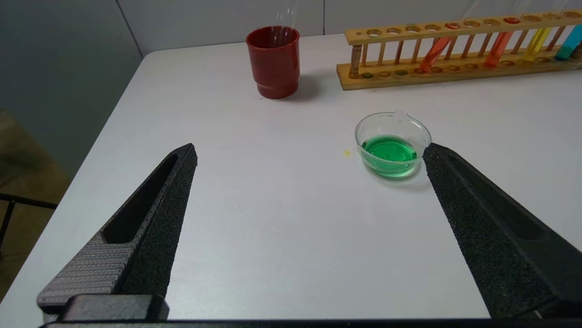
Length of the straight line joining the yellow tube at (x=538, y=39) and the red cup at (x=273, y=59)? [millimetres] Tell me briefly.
About 425 millimetres, straight-line.

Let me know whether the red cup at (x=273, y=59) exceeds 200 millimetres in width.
Nope

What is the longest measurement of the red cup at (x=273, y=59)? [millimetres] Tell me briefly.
around 114 millimetres

